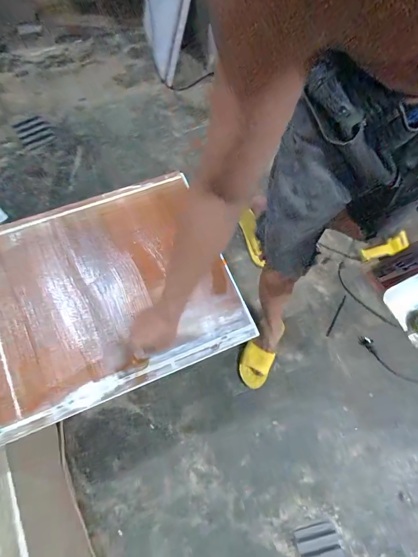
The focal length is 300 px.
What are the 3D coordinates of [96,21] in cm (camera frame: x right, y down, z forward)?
(-67.0, -152.7, 181.9)

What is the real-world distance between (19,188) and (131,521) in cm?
146.3

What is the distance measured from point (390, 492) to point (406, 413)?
0.28 metres

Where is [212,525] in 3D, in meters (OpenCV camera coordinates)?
(0.011, 0.801, 0.948)

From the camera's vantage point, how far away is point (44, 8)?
5.403ft

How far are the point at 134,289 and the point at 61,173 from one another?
101.8cm

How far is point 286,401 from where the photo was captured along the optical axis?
3.566 ft

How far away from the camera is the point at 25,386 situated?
24.99 inches

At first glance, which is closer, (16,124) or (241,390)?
(241,390)

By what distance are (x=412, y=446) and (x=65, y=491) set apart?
1.28 meters

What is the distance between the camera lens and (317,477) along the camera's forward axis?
1006 millimetres

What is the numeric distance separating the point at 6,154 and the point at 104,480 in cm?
144.2

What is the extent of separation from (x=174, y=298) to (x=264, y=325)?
67.0cm

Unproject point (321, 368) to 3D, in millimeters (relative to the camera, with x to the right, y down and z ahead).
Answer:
(434, 351, 1148)

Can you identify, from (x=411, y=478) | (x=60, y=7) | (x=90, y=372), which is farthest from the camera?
(x=60, y=7)

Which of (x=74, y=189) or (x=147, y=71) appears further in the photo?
(x=147, y=71)

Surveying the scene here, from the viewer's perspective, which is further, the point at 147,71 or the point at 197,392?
the point at 147,71

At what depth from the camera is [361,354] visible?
117.3cm

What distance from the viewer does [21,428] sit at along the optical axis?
617mm

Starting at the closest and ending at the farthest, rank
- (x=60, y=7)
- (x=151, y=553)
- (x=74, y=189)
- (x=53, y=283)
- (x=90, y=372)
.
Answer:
(x=90, y=372) < (x=53, y=283) < (x=151, y=553) < (x=74, y=189) < (x=60, y=7)

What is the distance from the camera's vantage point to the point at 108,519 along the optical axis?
91.9 centimetres

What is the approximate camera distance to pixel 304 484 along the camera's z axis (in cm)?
99.5

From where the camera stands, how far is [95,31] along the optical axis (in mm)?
1881
